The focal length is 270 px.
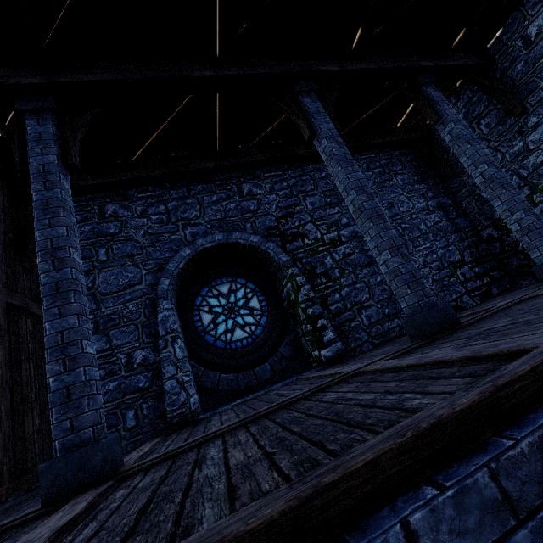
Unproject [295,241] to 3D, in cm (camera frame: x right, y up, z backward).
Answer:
(65, 82, -735)

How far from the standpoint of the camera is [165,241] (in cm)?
667

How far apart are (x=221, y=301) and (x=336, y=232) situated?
12.4ft

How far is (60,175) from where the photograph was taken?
12.6 ft

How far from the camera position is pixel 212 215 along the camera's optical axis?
7.20 m

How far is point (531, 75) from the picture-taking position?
21.5 feet

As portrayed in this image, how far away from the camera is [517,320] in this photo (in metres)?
2.70

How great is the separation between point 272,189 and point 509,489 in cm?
770

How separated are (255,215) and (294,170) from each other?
2158mm

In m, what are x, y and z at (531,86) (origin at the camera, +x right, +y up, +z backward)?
(6.33, 4.49, -6.61)

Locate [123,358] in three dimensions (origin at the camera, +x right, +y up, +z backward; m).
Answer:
(-3.00, -1.76, -5.50)

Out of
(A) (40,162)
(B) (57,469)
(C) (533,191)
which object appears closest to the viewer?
(B) (57,469)

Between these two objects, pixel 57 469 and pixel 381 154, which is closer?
pixel 57 469

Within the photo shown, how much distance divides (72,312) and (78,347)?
0.42 m

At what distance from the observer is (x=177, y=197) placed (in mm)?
7234

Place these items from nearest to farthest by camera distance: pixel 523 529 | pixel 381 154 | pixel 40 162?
pixel 523 529, pixel 40 162, pixel 381 154

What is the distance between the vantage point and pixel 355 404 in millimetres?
1942

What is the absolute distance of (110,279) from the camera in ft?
19.9

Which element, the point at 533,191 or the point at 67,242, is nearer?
the point at 67,242

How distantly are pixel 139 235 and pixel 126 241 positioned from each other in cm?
32

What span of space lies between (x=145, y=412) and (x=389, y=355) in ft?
15.0

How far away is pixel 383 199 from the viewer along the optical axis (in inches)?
337

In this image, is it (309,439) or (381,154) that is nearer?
(309,439)
